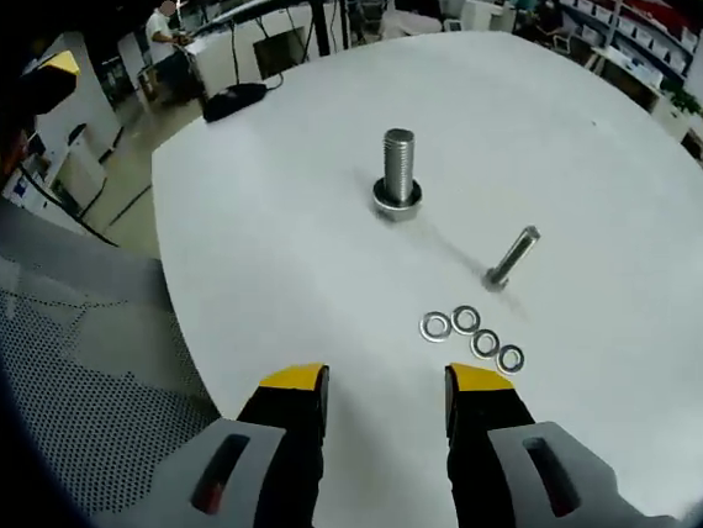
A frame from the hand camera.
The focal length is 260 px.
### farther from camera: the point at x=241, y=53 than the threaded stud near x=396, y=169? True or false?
True.

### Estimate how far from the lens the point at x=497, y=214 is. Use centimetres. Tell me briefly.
Somewhere near 18.3 cm.

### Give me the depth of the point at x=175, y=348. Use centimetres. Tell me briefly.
Around 17.0 cm.

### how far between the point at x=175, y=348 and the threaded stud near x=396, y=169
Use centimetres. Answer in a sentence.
They're about 21.6 cm apart.

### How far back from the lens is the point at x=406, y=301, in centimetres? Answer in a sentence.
The depth is 16.1 cm.

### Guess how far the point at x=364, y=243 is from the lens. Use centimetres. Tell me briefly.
Somewhere near 18.5 cm.

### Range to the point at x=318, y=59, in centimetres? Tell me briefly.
Maybe 40.9 cm.

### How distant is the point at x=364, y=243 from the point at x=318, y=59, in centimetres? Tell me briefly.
roughly 46.4 cm

